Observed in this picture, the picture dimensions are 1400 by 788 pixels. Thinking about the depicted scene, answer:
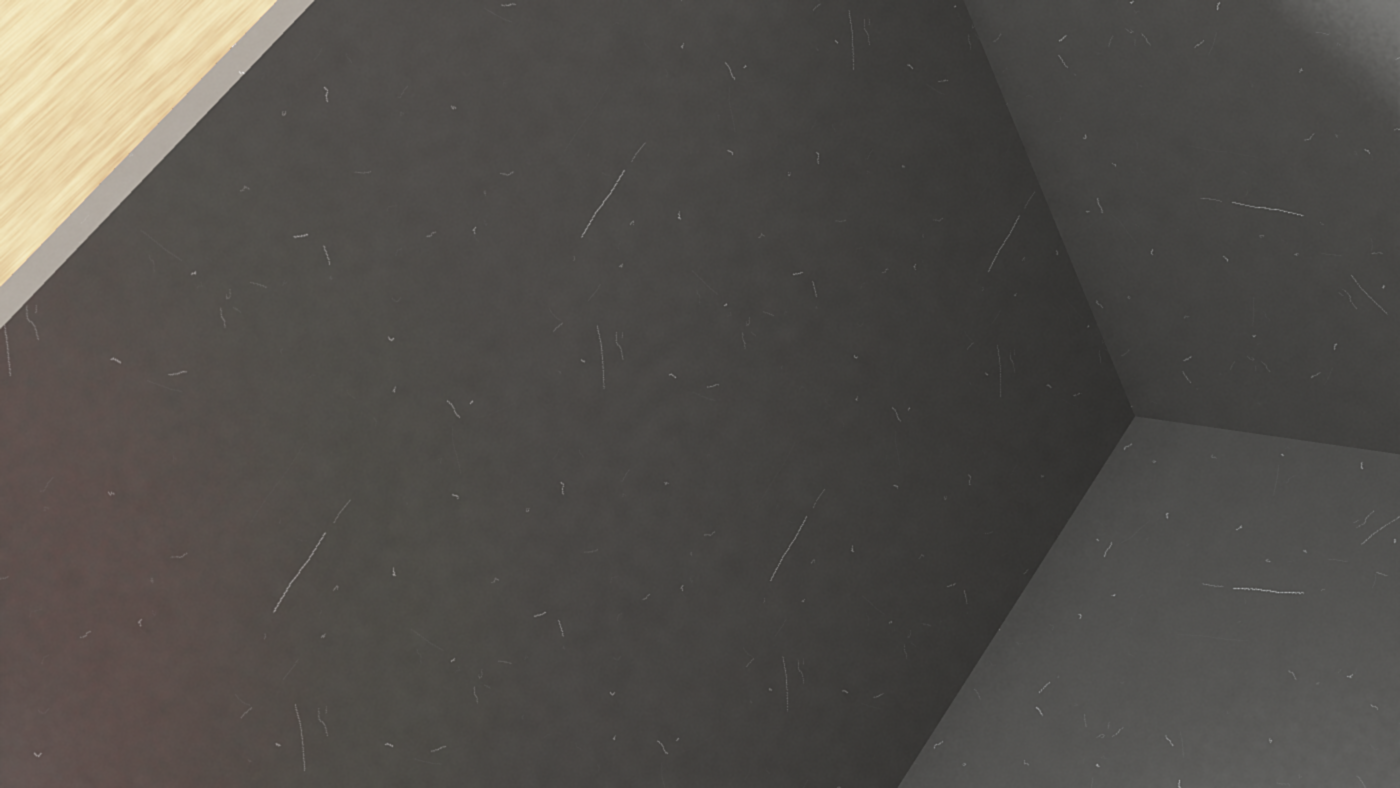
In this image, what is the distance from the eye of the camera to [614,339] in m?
0.465

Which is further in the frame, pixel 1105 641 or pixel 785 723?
pixel 1105 641

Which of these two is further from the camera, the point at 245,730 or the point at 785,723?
the point at 785,723

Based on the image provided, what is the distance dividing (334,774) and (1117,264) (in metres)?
0.216

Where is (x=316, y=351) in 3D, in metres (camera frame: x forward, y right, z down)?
(0.414, -0.058, -0.006)

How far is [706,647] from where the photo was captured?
49.4 centimetres

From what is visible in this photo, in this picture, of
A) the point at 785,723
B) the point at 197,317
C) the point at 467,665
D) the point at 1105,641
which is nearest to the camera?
the point at 197,317

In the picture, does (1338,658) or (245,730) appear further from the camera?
(1338,658)

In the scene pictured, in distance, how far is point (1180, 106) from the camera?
51.9cm

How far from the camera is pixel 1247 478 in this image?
570 millimetres

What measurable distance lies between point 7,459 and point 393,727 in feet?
0.293

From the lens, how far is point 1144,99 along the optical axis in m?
0.523

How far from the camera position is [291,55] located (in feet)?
1.323

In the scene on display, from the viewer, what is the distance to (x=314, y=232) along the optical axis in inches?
16.17

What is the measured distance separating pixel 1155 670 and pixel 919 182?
0.108 metres

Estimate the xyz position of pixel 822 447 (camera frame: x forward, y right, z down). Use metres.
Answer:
(0.513, 0.023, 0.010)

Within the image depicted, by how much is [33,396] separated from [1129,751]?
242 mm

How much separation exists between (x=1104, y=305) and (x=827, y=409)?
0.090 metres

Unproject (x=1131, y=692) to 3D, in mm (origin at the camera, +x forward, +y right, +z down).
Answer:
(539, 85, 59)

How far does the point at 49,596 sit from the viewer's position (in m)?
0.382

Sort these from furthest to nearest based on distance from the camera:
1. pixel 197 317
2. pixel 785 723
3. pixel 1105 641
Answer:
pixel 1105 641 → pixel 785 723 → pixel 197 317

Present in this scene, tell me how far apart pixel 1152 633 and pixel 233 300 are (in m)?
0.226

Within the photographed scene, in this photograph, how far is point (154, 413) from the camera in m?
0.392
